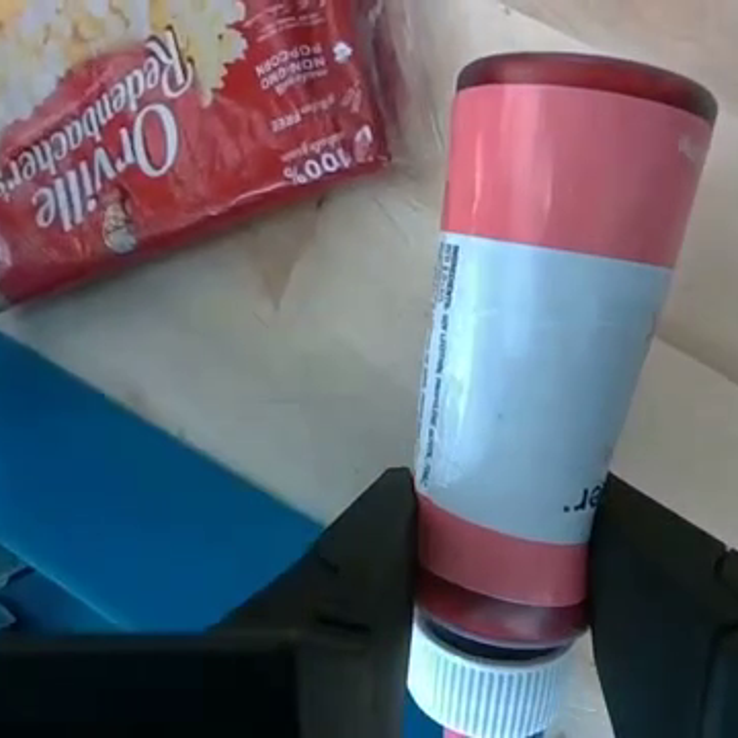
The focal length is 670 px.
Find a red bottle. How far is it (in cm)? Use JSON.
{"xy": [546, 326], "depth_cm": 7.5}
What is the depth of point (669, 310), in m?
0.143
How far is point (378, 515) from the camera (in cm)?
8.5
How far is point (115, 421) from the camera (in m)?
0.192
